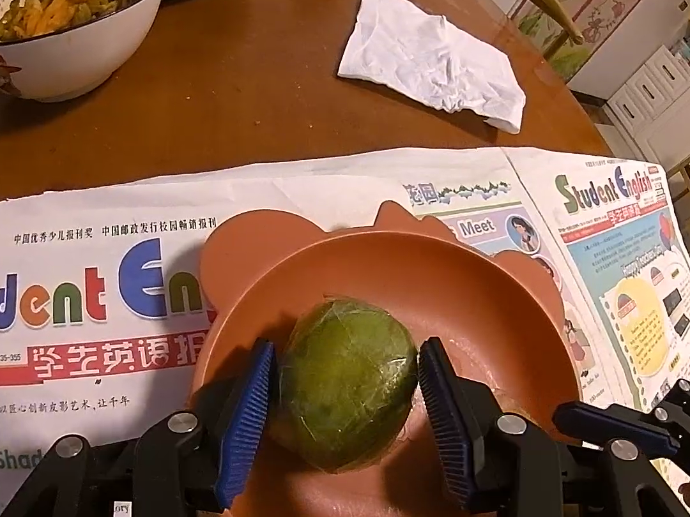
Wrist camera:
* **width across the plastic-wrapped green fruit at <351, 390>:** 40 millimetres
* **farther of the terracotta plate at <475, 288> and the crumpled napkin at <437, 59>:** the crumpled napkin
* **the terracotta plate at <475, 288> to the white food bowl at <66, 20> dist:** 252 millimetres
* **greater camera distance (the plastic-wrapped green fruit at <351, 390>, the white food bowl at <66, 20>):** the white food bowl
